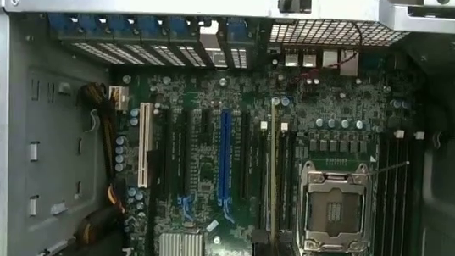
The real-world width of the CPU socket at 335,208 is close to 7 cm.
